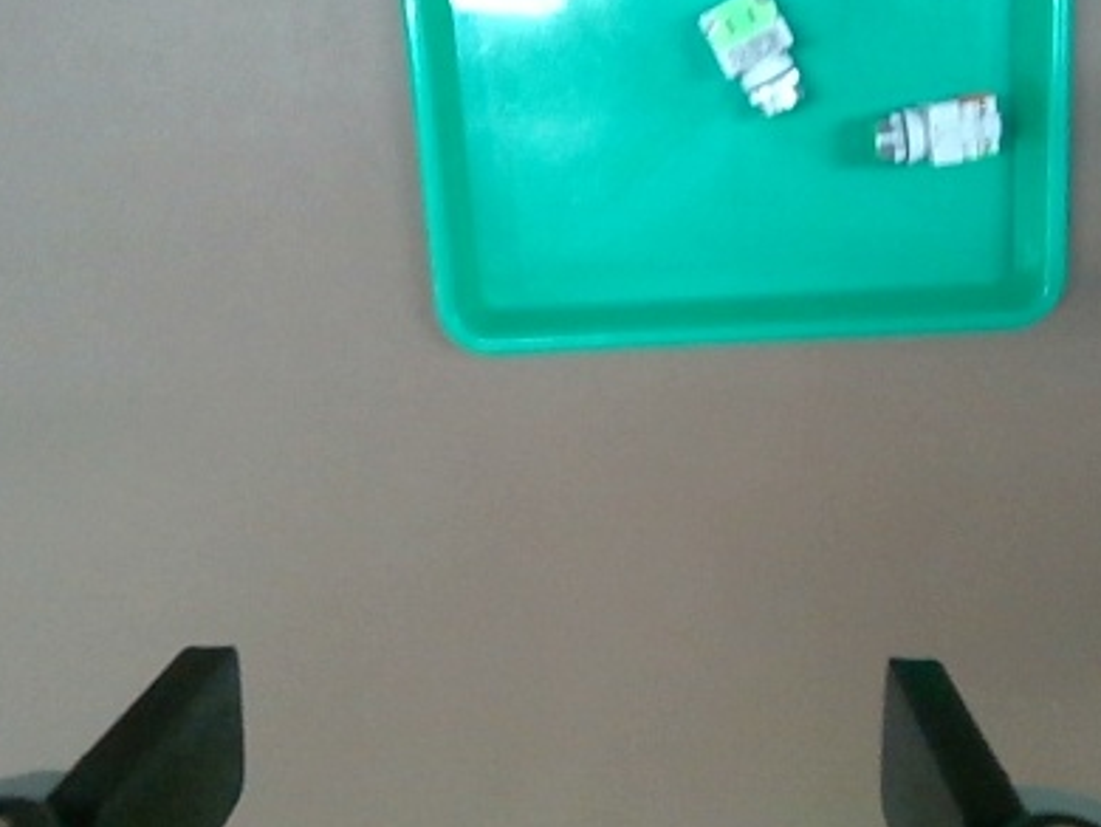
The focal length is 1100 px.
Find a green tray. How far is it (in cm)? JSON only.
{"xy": [614, 204], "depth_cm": 60.4}
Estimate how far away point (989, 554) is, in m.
0.64
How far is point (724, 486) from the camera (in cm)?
63.8
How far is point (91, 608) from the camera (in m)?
0.68
